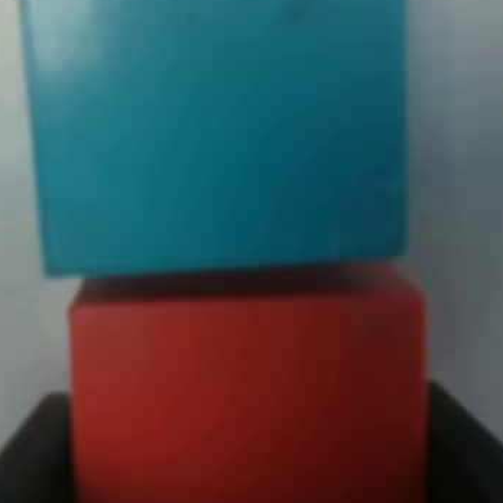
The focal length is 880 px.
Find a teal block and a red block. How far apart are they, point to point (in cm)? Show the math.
Teal block: pixel (216, 72), depth: about 8.8 cm
Red block: pixel (244, 412), depth: about 10.0 cm
Difference in the image plane: about 3.7 cm
Depth difference = 10.0 - 8.8 = 1.2 cm
Straight-line distance = sqrt(difference in the image plane^2 + depth difference^2) = sqrt(3.7^2 + 1.2^2) = 3.9 cm
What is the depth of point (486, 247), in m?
0.133
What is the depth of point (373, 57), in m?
0.089
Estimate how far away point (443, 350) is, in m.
0.136
